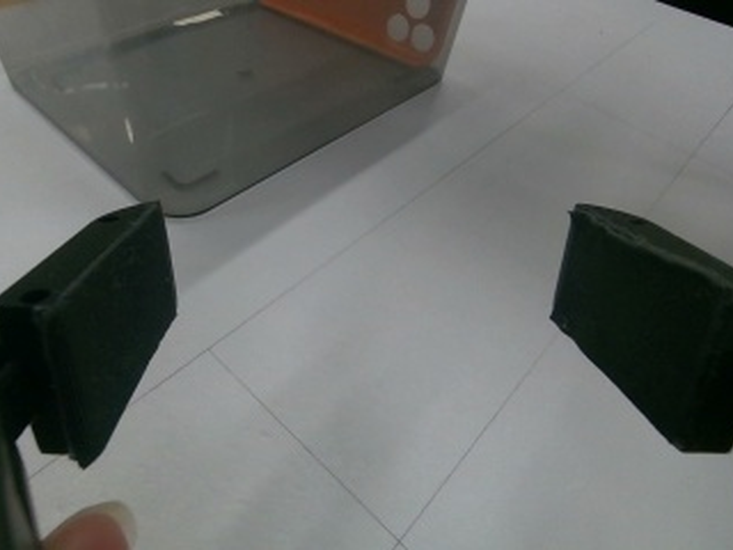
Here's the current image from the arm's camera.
distance from camera to the surface at [509, 370], in cm? A rough figure will do. Answer: 20
Would you say the surface at [660, 324] sits under 4.6 centimetres away from the camera? Answer: no
which one closer to camera, the surface at [358, 74] or the surface at [271, 347]? Answer: surface at [271, 347]
The surface at [470, 321] or the surface at [624, 106], which one's closer? Answer: surface at [470, 321]
Tell me how far into the scene the surface at [402, 457] sits, measured from the camera. [cm] A rough figure will do. Answer: 17
